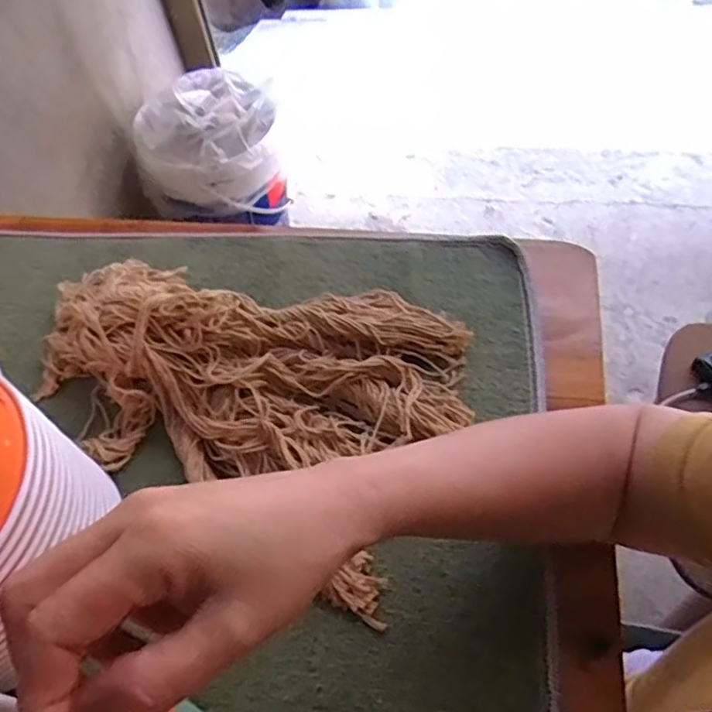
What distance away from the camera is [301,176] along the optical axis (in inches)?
66.97

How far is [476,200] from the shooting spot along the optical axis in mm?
1555

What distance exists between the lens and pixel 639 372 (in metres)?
1.235

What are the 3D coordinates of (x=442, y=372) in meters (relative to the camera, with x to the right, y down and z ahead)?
(0.066, 0.013, 0.468)

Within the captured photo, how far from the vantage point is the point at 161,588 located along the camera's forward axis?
20.1cm

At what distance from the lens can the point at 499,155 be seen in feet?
5.511

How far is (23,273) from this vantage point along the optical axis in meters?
0.582

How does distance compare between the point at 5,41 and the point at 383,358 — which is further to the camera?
the point at 5,41

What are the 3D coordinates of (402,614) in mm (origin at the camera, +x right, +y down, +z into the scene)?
(29, 159, 377)

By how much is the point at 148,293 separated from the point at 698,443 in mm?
371

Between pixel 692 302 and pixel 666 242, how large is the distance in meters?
0.168

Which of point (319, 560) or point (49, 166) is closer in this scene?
point (319, 560)

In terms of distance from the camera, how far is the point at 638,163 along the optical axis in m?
1.567

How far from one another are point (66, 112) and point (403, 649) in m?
1.148

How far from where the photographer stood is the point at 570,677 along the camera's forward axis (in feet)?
1.167

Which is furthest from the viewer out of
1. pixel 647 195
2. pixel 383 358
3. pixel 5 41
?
pixel 647 195

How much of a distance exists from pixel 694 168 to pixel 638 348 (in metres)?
0.607

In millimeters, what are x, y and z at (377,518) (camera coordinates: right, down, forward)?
(9, 67, 253)

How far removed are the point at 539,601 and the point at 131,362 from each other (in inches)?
12.65

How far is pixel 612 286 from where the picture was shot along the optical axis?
1.364m

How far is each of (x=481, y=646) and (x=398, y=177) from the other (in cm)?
136.8

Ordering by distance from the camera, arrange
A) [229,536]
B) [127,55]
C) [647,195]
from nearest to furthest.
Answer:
[229,536] → [127,55] → [647,195]

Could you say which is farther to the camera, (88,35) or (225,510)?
(88,35)
